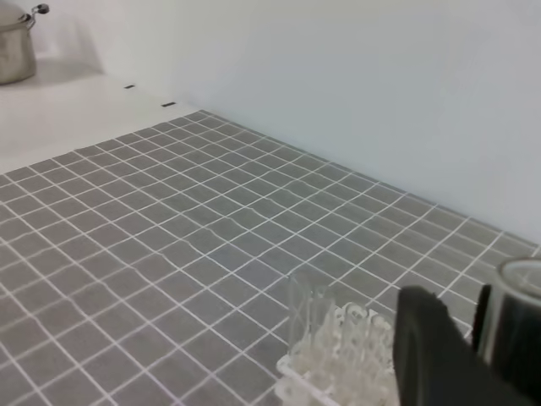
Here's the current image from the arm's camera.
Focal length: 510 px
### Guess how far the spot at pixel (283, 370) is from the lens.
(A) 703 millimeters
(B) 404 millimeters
(B) 404 millimeters

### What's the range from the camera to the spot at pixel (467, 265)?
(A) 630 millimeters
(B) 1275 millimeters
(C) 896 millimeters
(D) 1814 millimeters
(A) 630 millimeters

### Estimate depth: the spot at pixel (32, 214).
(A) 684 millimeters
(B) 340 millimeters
(A) 684 millimeters

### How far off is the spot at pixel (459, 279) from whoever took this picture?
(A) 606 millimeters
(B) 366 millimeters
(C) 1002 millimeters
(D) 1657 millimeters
(A) 606 millimeters

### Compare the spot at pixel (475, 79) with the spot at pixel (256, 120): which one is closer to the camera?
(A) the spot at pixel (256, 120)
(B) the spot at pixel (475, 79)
(B) the spot at pixel (475, 79)

